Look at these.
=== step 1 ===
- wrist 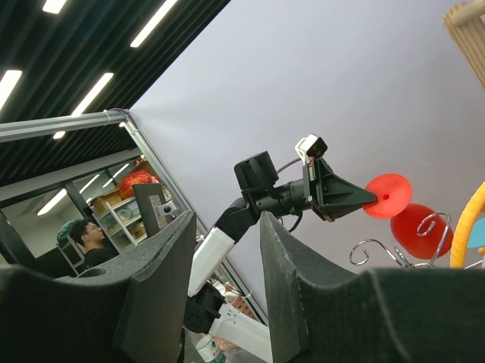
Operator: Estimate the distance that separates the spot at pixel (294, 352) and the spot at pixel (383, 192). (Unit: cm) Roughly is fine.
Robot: In the real scene, the spot at pixel (294, 352) and the spot at pixel (383, 192) are separated by 42 cm, point to point.
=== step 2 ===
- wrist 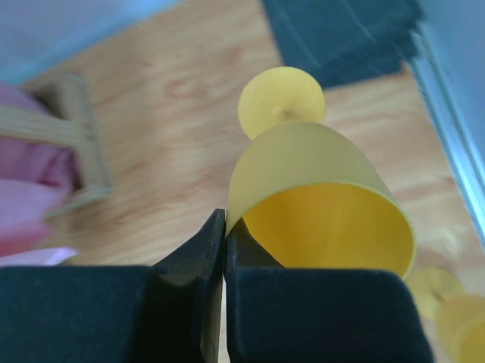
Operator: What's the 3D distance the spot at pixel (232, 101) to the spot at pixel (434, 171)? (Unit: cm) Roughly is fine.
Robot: The vector from the spot at pixel (232, 101) to the spot at pixel (434, 171) has a length of 33 cm.
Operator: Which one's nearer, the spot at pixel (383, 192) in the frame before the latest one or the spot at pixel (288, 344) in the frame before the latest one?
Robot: Between the spot at pixel (383, 192) in the frame before the latest one and the spot at pixel (288, 344) in the frame before the latest one, the one more in the foreground is the spot at pixel (288, 344) in the frame before the latest one.
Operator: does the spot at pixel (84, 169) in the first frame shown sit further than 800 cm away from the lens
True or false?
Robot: False.
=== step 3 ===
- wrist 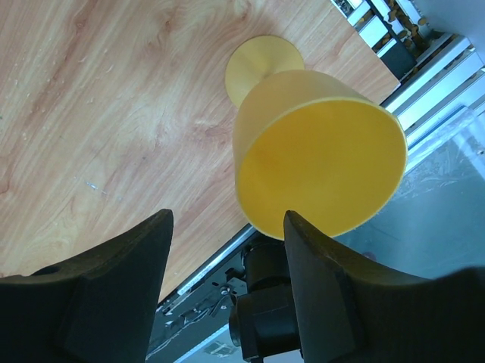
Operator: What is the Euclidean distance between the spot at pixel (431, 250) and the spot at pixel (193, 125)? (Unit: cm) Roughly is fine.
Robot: The distance from the spot at pixel (431, 250) to the spot at pixel (193, 125) is 40 cm.
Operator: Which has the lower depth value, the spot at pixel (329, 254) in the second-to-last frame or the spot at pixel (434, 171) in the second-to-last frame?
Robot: Between the spot at pixel (329, 254) in the second-to-last frame and the spot at pixel (434, 171) in the second-to-last frame, the one more in the foreground is the spot at pixel (329, 254) in the second-to-last frame.
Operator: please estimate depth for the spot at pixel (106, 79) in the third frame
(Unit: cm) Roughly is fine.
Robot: Looking through the camera, the spot at pixel (106, 79) in the third frame is about 26 cm away.
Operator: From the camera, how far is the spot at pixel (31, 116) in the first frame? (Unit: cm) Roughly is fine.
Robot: The spot at pixel (31, 116) in the first frame is at a depth of 283 cm.
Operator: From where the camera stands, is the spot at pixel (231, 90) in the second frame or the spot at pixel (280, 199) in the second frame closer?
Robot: Comparing how far the spot at pixel (231, 90) in the second frame and the spot at pixel (280, 199) in the second frame are from the camera, the nearer is the spot at pixel (280, 199) in the second frame.
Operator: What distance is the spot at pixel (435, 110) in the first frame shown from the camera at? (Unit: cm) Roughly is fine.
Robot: The image puts the spot at pixel (435, 110) in the first frame shown at a depth of 67 cm.
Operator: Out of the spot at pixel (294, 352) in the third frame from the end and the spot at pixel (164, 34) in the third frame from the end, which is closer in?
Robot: Between the spot at pixel (294, 352) in the third frame from the end and the spot at pixel (164, 34) in the third frame from the end, the lens is nearest to the spot at pixel (294, 352) in the third frame from the end.
